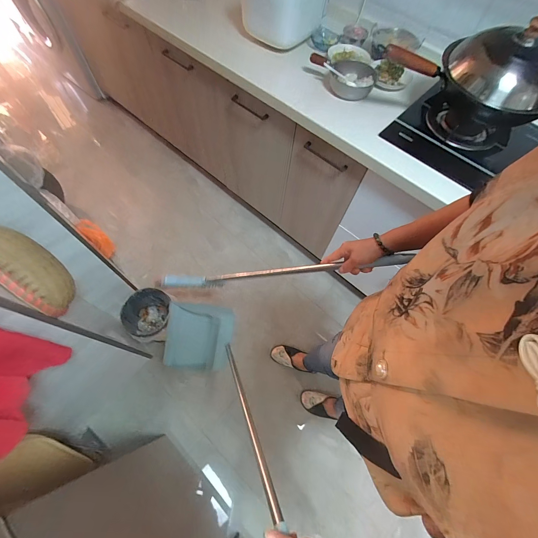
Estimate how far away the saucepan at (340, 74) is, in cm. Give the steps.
Edge pixels: (310, 61), (376, 73)
Actual size: about 23.3 cm
Size in the image = sqrt((376 - 310)^2 + (73 - 61)^2) = 67 px
Focal length: about 260 px
Distance from the camera = focal length * actual size / size in the image = 260 * 23.3 / 67 = 90.4 cm
